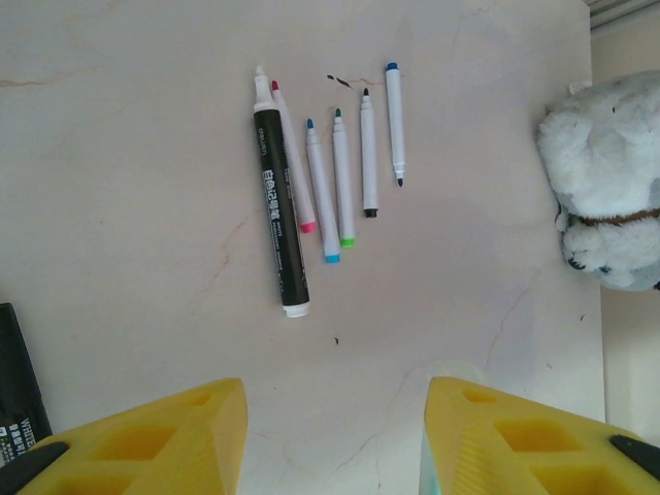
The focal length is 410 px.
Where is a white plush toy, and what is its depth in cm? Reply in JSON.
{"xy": [608, 175], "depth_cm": 41.9}
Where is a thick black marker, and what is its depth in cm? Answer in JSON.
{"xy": [281, 206], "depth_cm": 22.0}
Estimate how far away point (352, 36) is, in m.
0.275
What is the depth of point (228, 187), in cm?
21.3
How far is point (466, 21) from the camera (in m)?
0.367
